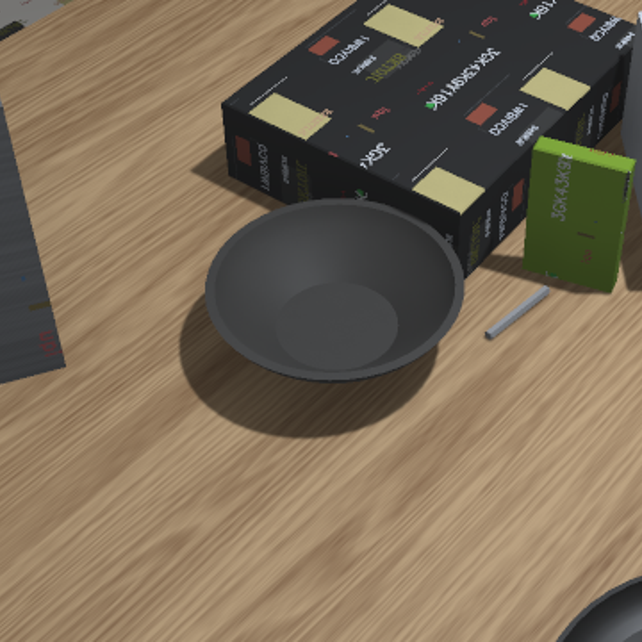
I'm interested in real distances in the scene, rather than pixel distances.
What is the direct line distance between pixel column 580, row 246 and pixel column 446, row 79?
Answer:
4.3 in
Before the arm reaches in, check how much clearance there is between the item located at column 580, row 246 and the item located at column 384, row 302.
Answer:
1.5 in
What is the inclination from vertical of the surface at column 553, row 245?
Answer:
0°
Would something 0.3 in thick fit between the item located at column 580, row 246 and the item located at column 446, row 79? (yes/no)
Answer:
yes
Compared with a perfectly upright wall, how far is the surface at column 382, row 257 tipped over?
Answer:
47°
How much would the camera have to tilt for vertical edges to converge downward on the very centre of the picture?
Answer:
44°
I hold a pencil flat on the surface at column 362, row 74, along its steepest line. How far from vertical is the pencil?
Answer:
90°
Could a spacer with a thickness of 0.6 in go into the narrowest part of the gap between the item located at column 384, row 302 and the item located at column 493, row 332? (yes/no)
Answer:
yes
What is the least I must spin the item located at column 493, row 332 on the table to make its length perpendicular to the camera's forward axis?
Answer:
44°
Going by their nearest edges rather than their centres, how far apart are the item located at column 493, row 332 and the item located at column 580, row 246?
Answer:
0.3 in
